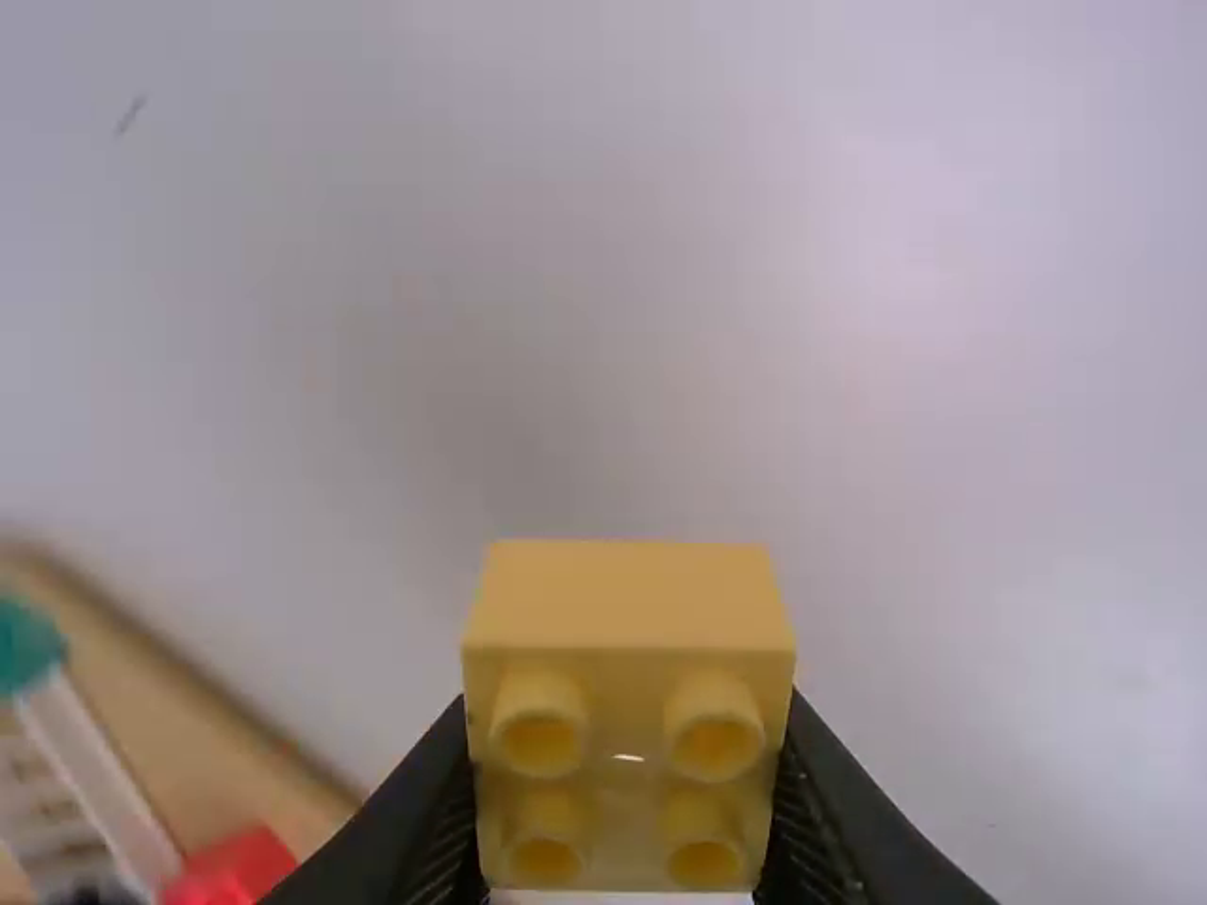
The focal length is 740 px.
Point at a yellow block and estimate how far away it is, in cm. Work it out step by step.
Pixel: (627, 664)
Edge pixels: (468, 716), (785, 716)
Size in the image = 785 - 468 = 317 px
Physical size ~ 3.3 cm
Depth = focal length * physical size / size in the image = 740 * 3.3 / 317 = 7.7 cm
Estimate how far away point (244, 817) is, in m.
0.230
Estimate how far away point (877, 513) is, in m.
0.174
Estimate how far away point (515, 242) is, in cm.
16.3
